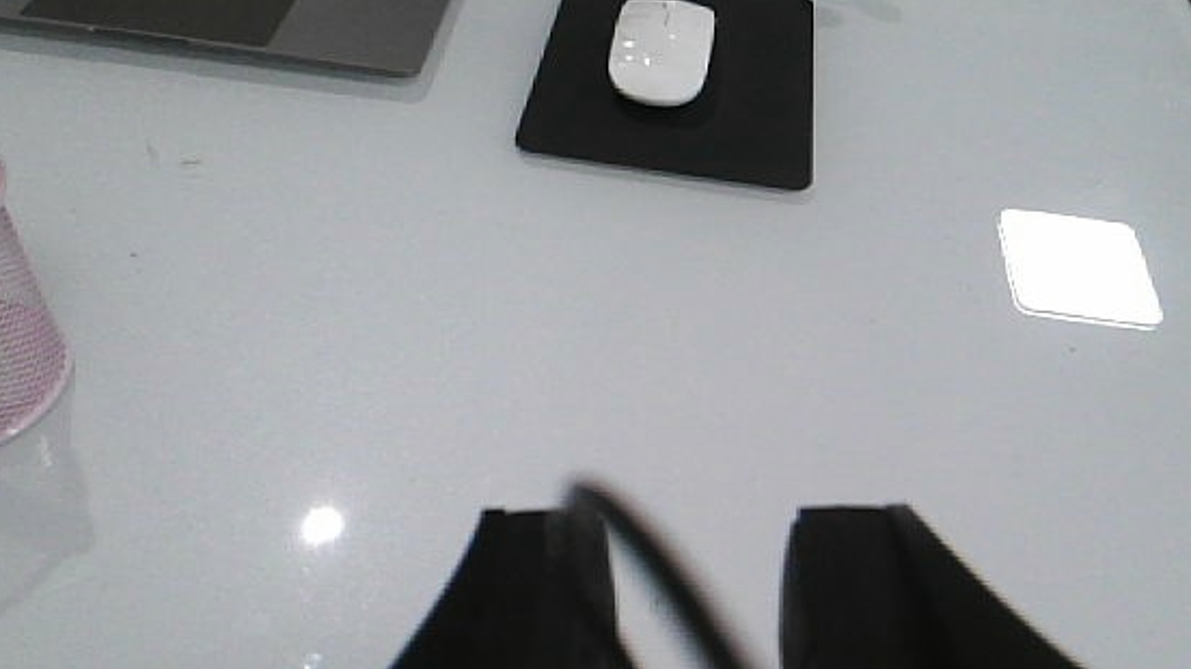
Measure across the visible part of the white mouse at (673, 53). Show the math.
Actual size ≈ 5.7 cm
Edge pixels: (611, 44), (709, 59)
Size in the image = √((709 - 611)² + (59 - 44)²) = 99 px
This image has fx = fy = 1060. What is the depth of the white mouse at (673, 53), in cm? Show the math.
Depth = focal length · actual size / size in the image = 1060 · 5.7 / 99 = 61.0 cm
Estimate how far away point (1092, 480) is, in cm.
45.9
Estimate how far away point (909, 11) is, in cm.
72.0
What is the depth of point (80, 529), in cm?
39.3
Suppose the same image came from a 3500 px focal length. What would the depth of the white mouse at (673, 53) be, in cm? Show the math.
Depth = focal length · actual size / size in the image = 3500 · 5.7 / 99 = 201.5 cm
